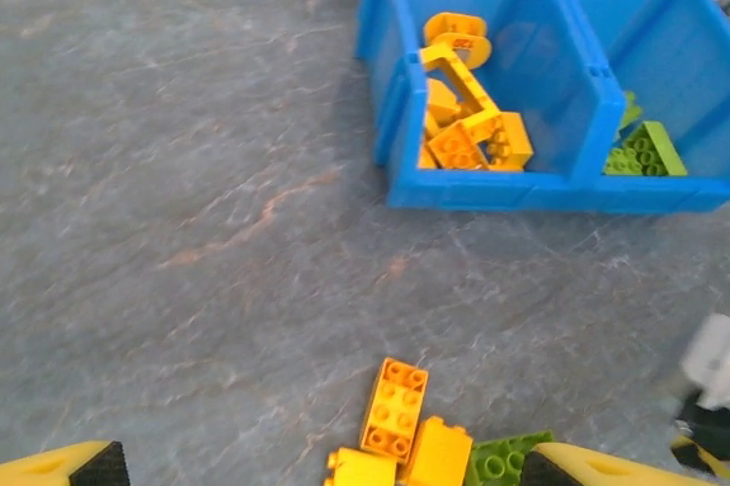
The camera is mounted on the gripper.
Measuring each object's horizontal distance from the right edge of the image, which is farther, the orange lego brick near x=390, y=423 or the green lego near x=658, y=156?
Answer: the orange lego brick
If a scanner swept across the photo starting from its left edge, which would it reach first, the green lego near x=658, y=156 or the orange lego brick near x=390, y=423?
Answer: the orange lego brick
